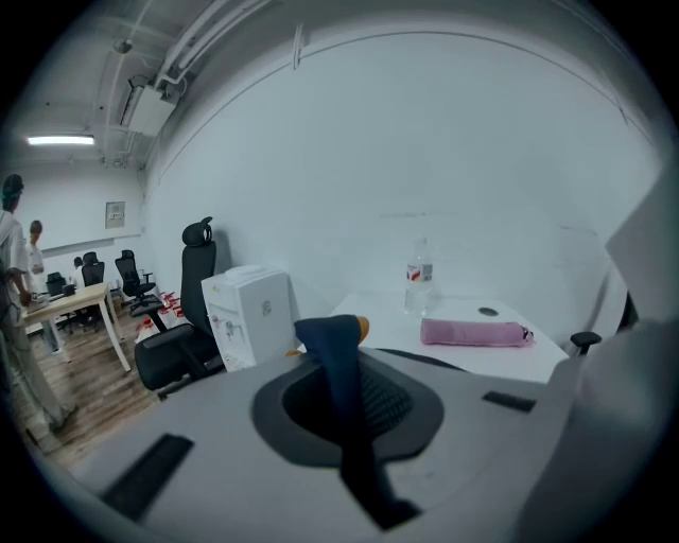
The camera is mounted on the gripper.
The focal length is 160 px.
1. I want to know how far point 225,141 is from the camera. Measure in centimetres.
It's 79.0 centimetres away.
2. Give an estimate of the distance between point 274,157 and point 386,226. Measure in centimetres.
Roughly 65.9 centimetres in a straight line.
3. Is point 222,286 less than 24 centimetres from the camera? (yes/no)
No
